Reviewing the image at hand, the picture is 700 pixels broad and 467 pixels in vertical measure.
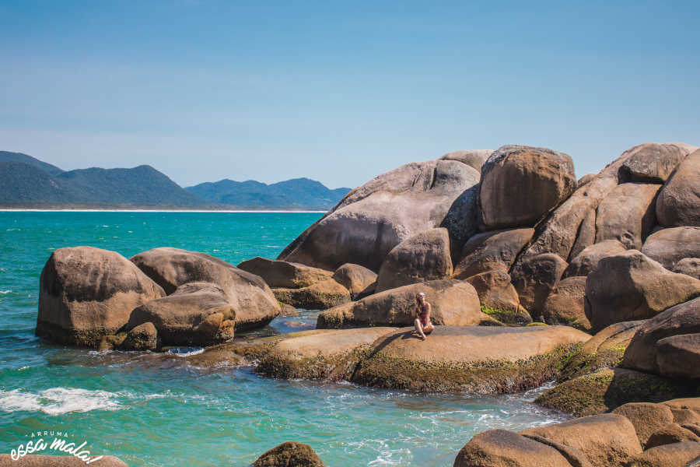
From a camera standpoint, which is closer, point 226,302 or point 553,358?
point 553,358

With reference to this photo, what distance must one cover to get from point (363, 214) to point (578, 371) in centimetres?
1262

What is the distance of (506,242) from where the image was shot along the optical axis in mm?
18500

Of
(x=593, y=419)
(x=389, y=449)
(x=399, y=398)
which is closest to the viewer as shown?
(x=593, y=419)

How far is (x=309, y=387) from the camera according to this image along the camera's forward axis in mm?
11695

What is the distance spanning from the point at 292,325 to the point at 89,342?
5.28 metres

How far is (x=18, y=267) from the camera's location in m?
33.6

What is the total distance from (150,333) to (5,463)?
905 cm

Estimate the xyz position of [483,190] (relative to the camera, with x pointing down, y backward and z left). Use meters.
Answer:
(-1.38, -19.97, -4.28)

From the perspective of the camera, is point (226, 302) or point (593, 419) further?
point (226, 302)

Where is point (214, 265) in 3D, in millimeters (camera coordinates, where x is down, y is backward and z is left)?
(852, -16844, 3672)

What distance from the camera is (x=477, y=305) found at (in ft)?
47.2

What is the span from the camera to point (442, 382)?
11281 millimetres

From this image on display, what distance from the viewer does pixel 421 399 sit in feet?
35.8

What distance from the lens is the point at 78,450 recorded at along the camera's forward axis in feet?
29.5

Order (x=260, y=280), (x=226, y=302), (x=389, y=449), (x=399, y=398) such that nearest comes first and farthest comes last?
(x=389, y=449)
(x=399, y=398)
(x=226, y=302)
(x=260, y=280)

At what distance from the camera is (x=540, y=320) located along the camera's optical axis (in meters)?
15.6

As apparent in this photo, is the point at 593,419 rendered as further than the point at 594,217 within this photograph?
No

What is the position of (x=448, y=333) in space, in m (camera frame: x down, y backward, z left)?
(1.95, -12.16, -1.92)

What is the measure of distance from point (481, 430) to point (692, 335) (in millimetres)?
3395

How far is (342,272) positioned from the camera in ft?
68.2

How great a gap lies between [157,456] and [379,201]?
51.0 ft

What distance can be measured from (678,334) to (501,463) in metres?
5.08
